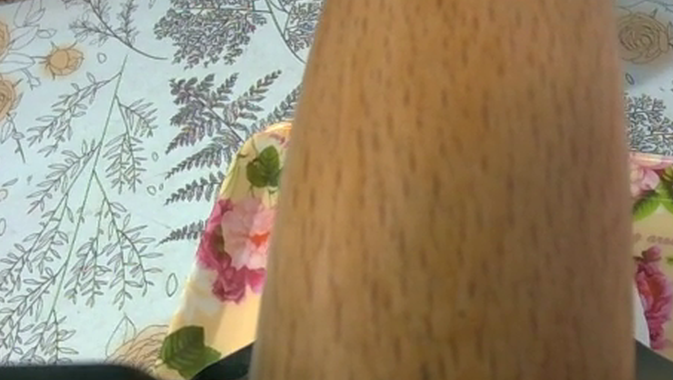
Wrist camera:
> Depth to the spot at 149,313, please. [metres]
0.268
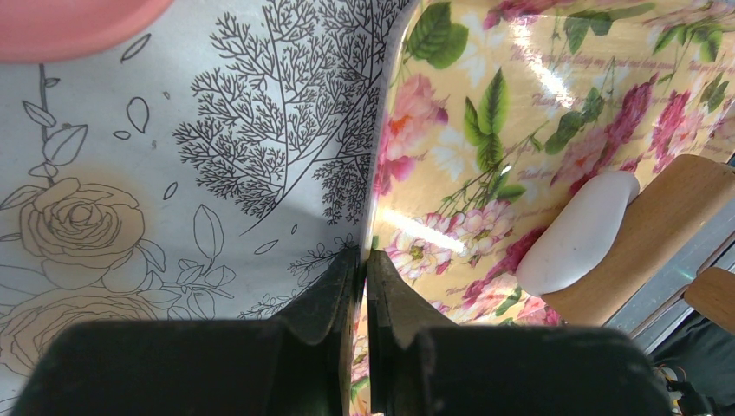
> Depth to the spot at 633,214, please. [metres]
0.193
